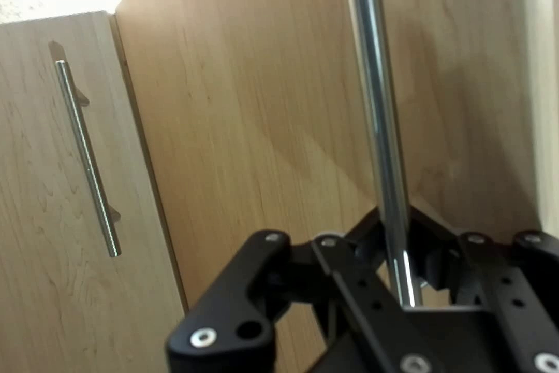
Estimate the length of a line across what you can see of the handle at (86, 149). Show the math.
Physical span ≈ 20.2 cm
Endpoints: (61, 60), (117, 255)
Apparent span = √((117 − 61)² + (255 − 60)²) = 203 px
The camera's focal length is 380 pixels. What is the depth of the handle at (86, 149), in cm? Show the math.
Depth = focal length × physical span / apparent span = 380 × 20.2 / 203 = 37.8 cm
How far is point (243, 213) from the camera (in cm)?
44.7
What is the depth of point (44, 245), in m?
0.419
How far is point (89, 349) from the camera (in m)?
0.443
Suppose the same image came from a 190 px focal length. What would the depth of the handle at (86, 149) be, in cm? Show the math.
Depth = focal length × physical span / apparent span = 190 × 20.2 / 203 = 18.9 cm
